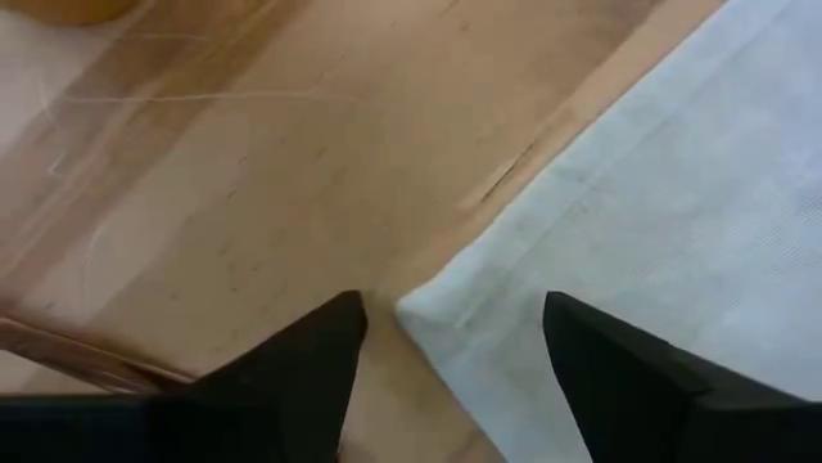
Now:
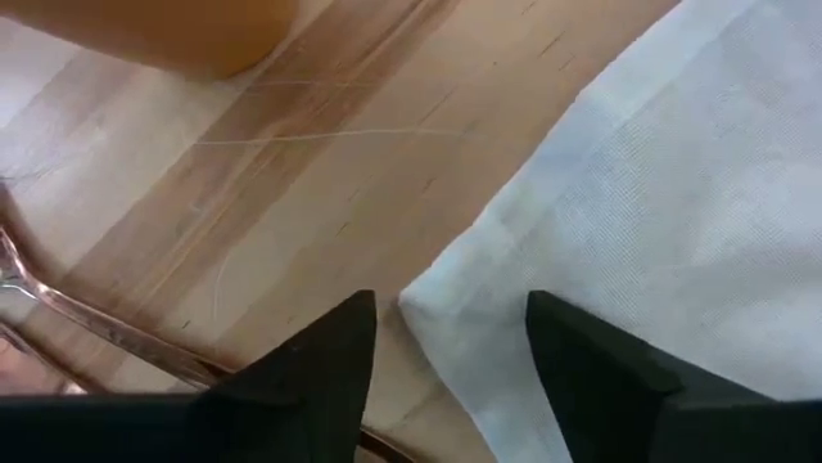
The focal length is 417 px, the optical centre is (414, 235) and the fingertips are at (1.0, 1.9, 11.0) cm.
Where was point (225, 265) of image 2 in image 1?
[95, 239]
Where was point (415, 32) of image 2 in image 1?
out of view
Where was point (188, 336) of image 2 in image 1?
[54, 319]
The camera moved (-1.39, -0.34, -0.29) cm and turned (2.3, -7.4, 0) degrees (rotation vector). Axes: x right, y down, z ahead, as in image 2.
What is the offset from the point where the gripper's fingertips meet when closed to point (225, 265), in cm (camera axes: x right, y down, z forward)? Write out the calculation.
Match in image 1: (95, 239)
Lens distortion: small
Without the rotation = (95, 239) rotated by (-2.3, 7.4, 0) degrees = (173, 255)
Shift in x = 173 − 225 = -52 px
Pixels from centre = 173 − 414 = -241 px
Depth = (focal length × move right − pixels from centre × move ahead) / shift = (417 × (-1.39) − (-241) × (-0.29)) / (-52) = (-579.63 − 69.89) / (-52) = -649.52 / (-52) = 12.5 cm
Right of the camera = (x − centre x) × depth / focal length = (225 − 414) × 12.5 / 417 = -5.7 cm
Down from the camera = (y − centre y) × depth / focal length = (265 − 235) × 12.5 / 417 = 0.9 cm
Offset = (right, down, depth) − fingertips = (-5.7, 0.9, 12.5) − (1.0, 1.9, 11.0) = (-6.7, -1.0, 1.5) cm
If I closed now, would that point be between the fingertips? no
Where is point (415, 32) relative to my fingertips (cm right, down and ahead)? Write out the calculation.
Match in image 1: out of view, so can't triangulate
Depth ≈ 11.6 cm
Right of the camera = (x − centre x) × depth / focal length = (415 − 414) × 11.6 / 417 = 0.0 cm
Down from the camera = (y − centre y) × depth / focal length = (32 − 235) × 11.6 / 417 = -5.6 cm
Offset = (right, down, depth) − fingertips = (0.0, -5.6, 11.6) − (1.0, 1.9, 11.0) = (-1.0, -7.5, 0.6) cm
If I closed now, would that point be between the fingertips? no
